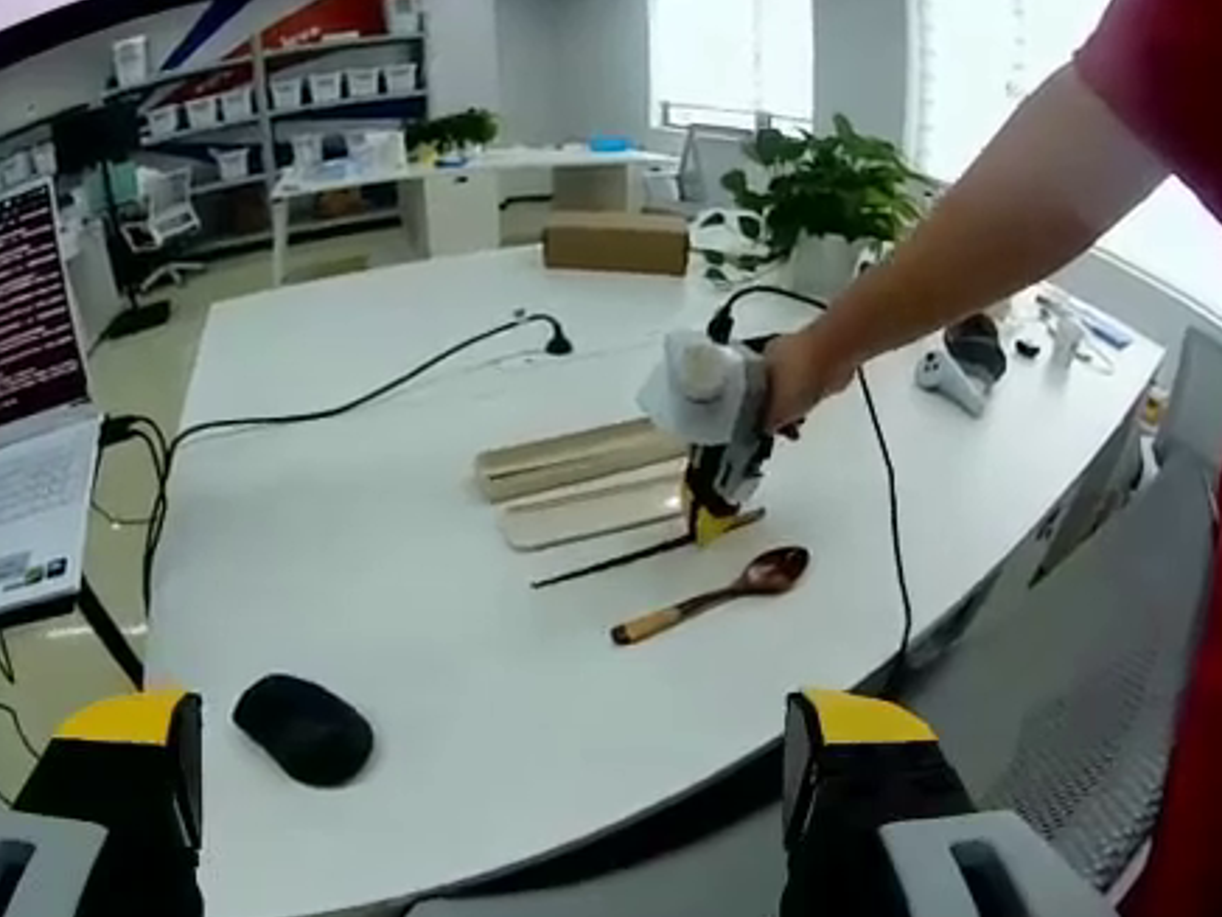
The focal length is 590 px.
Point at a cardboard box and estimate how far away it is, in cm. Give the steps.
Position in the image: (581, 239)
Endpoints: (544, 239), (687, 245)
Span in the image = √((687 − 544)² + (245 − 239)²) = 143 px
Real span ≈ 28.1 cm
Distance = focal length × real span / span in the image = 590 × 28.1 / 143 = 115.9 cm
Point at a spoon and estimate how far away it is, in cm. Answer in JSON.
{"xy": [774, 573], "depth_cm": 44.2}
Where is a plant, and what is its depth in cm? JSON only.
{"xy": [836, 183], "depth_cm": 96.7}
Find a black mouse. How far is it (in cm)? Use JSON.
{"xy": [320, 741], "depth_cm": 32.5}
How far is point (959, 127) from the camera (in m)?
1.836
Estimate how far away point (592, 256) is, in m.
1.129
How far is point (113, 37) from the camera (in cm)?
316.5
